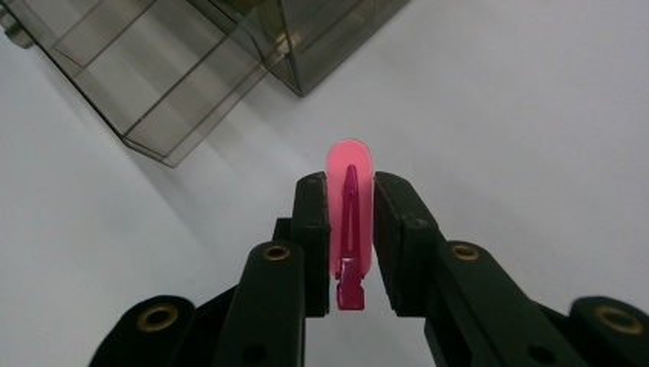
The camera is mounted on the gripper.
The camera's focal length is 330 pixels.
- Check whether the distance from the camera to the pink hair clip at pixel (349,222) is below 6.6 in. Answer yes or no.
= Yes.
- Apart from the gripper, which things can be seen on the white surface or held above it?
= a pink hair clip and a clear grey plastic container
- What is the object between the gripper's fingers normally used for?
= holding hair in place
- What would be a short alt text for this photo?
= Black gripper holding a pink hair clip near a transparent container
